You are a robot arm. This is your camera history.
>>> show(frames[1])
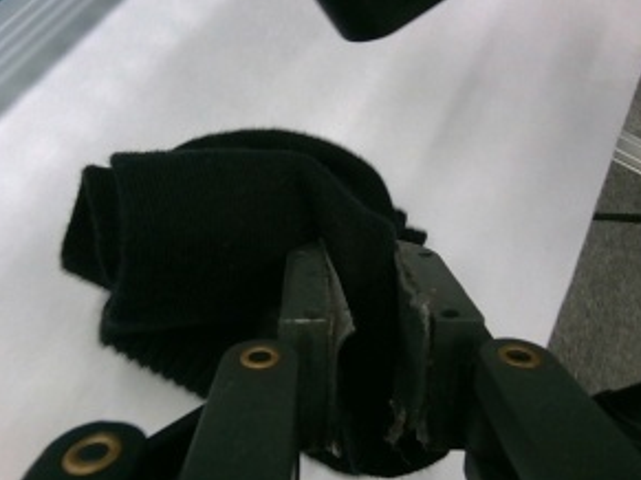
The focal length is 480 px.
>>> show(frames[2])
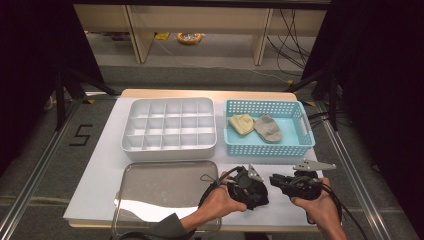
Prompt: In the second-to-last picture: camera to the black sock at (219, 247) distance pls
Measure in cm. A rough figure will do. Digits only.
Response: 9

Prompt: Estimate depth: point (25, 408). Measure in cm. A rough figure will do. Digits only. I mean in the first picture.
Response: 13

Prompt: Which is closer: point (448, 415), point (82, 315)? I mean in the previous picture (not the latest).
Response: point (448, 415)

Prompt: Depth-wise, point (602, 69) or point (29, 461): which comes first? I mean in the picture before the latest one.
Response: point (29, 461)

